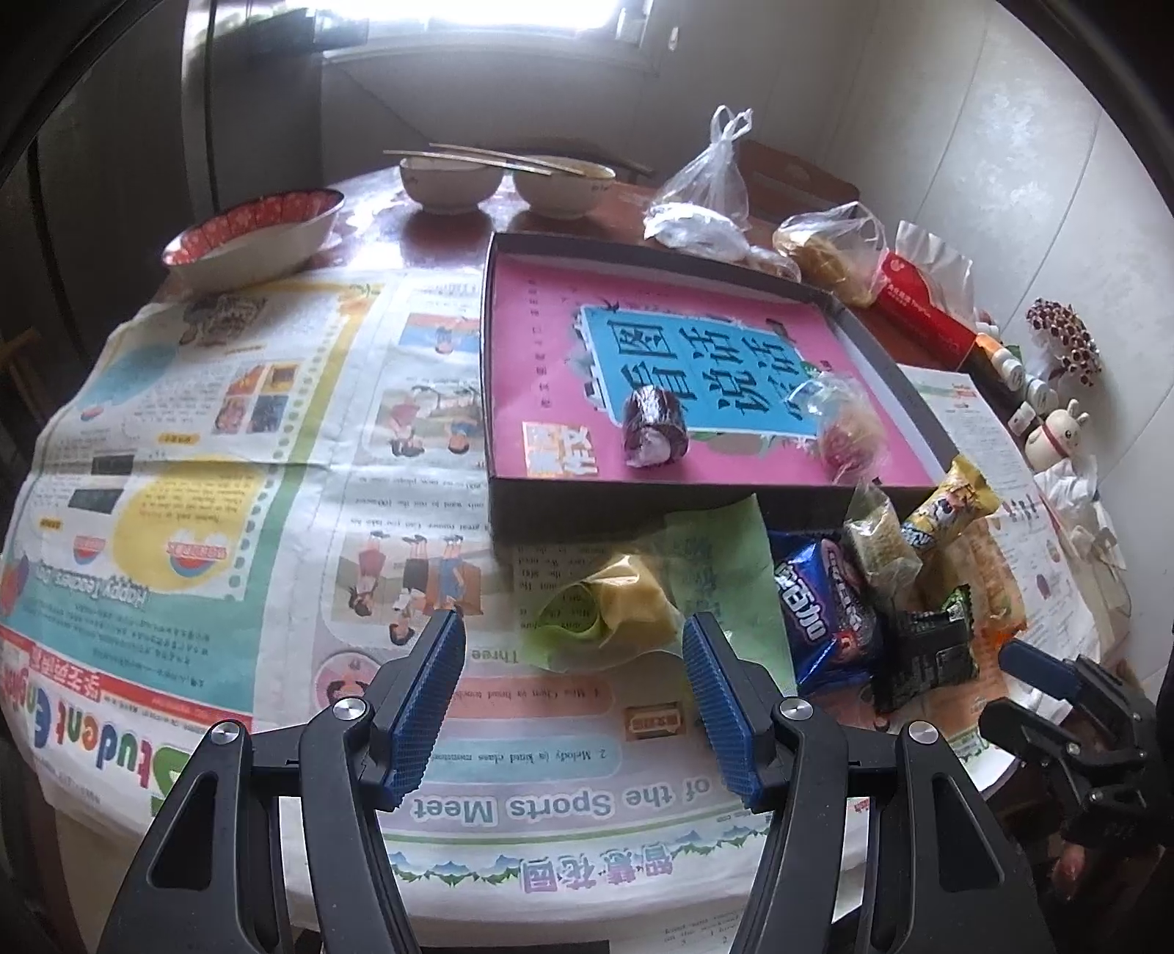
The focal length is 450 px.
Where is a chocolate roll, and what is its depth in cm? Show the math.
Location: (655, 428)
Endpoints: (622, 429), (684, 421)
Apparent size = √((684 − 622)² + (429 − 421)²) = 63 px
Real size ≈ 2.7 cm
Depth = focal length × real size ÷ apparent size = 450 × 2.7 ÷ 63 = 19.3 cm
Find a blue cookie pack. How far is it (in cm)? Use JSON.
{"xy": [826, 610], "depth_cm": 14.2}
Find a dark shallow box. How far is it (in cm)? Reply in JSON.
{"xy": [514, 507], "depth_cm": 15.9}
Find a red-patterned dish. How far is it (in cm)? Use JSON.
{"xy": [257, 228], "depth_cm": 29.9}
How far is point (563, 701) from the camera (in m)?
0.145
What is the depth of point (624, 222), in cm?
45.7
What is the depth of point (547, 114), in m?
0.901
